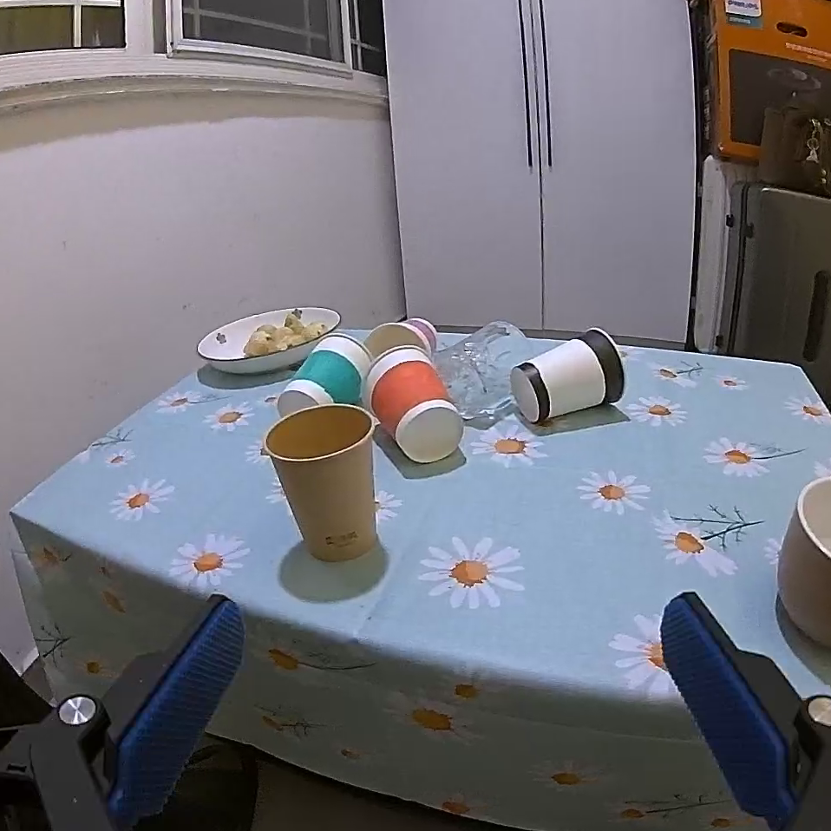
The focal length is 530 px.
Would you say the suitcase at (795,246) or the brown paper cup at (327,496) is farther from the camera?
Answer: The suitcase.
Camera-to-teal-sleeved cup at (332,371) range (cm)? A rough figure will do. Say it as you would aloud.
Answer: Forty-nine centimetres.
Is the width of the brown paper cup at (327,496) above 2.7 centimetres?
Answer: Yes.
